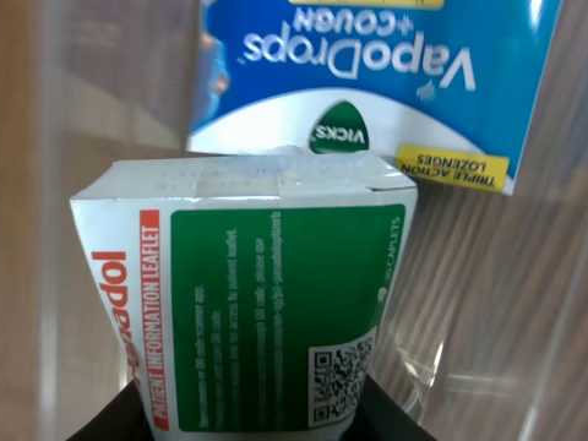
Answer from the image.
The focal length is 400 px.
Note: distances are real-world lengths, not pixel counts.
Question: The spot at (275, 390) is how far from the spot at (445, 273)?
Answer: 13 cm or so.

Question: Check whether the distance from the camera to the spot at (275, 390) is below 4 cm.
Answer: Nope

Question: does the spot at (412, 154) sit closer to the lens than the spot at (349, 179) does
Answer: Nope

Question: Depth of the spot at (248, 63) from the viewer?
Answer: Roughly 14 cm from the viewpoint.

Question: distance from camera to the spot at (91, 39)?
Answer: Approximately 18 cm.

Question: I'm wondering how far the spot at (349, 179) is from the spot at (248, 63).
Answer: Looks like 9 cm.

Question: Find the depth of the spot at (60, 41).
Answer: Approximately 18 cm.

